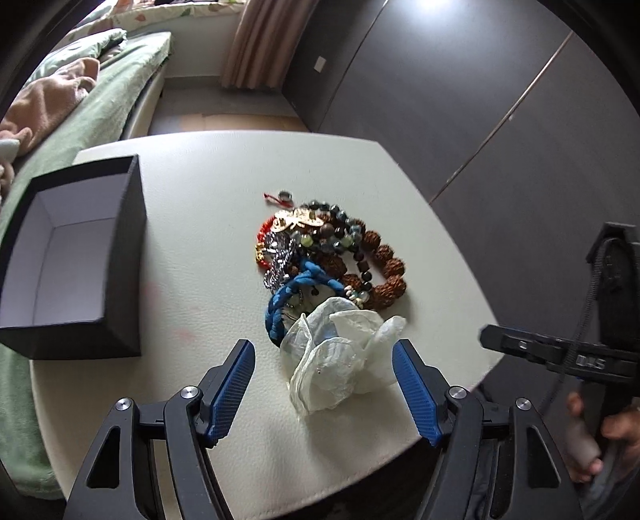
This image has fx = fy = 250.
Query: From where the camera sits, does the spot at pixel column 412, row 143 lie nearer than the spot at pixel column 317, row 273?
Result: No
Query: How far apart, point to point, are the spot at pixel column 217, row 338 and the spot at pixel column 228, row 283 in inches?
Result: About 1.5 in apart.
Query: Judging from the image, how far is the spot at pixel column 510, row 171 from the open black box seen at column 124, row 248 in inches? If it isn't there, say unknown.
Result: About 27.1 in apart.
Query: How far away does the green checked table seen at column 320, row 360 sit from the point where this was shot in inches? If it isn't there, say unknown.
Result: unknown
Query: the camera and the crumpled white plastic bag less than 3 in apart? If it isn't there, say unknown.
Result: No
